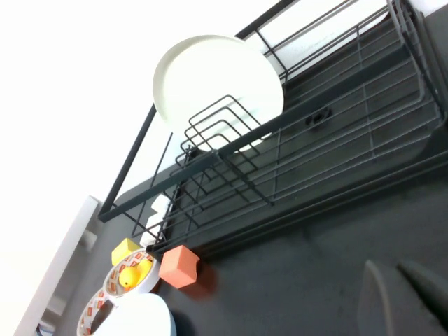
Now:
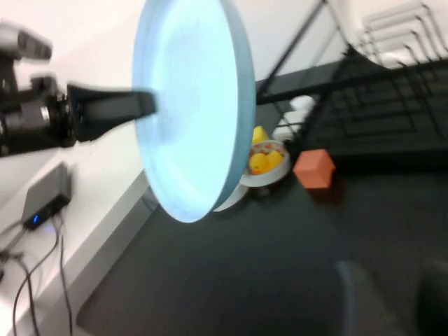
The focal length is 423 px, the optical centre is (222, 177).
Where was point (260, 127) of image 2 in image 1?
[126, 240]
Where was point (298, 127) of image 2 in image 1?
[158, 228]
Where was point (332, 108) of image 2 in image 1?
[185, 202]
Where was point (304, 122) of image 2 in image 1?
[163, 221]
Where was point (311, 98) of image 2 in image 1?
[166, 196]
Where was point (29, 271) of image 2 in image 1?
out of view
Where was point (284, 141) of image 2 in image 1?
[147, 248]
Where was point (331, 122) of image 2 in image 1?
[186, 216]
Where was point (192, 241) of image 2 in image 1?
out of view
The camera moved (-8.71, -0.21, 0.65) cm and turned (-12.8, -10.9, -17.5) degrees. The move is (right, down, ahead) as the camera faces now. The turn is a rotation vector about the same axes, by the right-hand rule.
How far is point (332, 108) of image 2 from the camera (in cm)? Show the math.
Match in image 1: (185, 202)
Lens distortion: small
Without the rotation = (185, 202) rotated by (12.8, 10.9, 17.5) degrees = (274, 108)
Parallax in x = 274 - 332 = -58 px
Pixels from centre = 274 - 222 = 52 px
Depth = (focal length × move right - pixels from centre × move ahead) / parallax = (423 × (-8.71) - 52 × 0.65) / (-58) = (-3684.33 - 33.8) / (-58) = -3718.13 / (-58) = 64.1 cm
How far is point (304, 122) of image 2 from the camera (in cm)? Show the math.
Match in image 1: (163, 221)
Lens distortion: small
Without the rotation = (163, 221) rotated by (12.8, 10.9, 17.5) degrees = (247, 120)
Parallax in x = 247 - 304 = -57 px
Pixels from centre = 247 - 222 = 25 px
Depth = (focal length × move right - pixels from centre × move ahead) / parallax = (423 × (-8.71) - 25 × 0.65) / (-57) = (-3684.33 - 16.25) / (-57) = -3700.58 / (-57) = 64.9 cm
